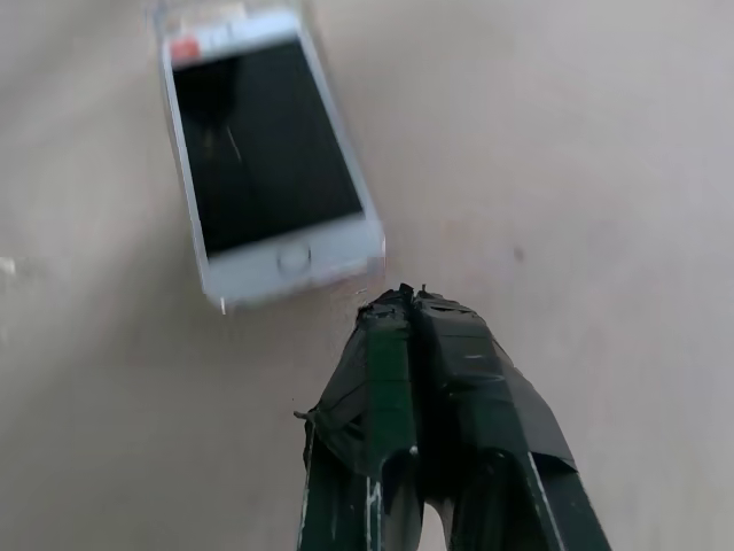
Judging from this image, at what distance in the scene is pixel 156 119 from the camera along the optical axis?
0.16m

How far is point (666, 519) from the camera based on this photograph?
0.12 m

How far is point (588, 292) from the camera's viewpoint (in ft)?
0.46

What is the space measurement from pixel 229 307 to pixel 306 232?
0.03 meters

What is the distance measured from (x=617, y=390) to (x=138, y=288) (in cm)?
14.7

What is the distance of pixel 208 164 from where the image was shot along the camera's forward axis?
0.490 feet

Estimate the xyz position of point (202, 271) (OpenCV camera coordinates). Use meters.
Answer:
(-0.048, -0.001, 0.137)

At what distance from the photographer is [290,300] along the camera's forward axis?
138mm

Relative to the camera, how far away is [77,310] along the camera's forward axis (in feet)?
0.47

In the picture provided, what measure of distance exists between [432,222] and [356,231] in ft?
0.09

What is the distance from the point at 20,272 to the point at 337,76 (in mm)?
127

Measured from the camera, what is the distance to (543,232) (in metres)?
0.15

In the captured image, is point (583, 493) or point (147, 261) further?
point (147, 261)

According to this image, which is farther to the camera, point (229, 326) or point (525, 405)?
point (229, 326)

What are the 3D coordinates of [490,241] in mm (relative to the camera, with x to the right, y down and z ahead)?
(42, -11, 147)

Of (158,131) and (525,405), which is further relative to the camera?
(158,131)

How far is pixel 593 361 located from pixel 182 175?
0.14 m

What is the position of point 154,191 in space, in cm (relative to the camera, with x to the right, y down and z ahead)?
(-7.1, -2.9, 15.4)

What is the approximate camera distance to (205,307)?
13.7 centimetres

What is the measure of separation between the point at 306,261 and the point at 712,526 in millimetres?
128

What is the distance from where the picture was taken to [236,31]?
17.2 centimetres
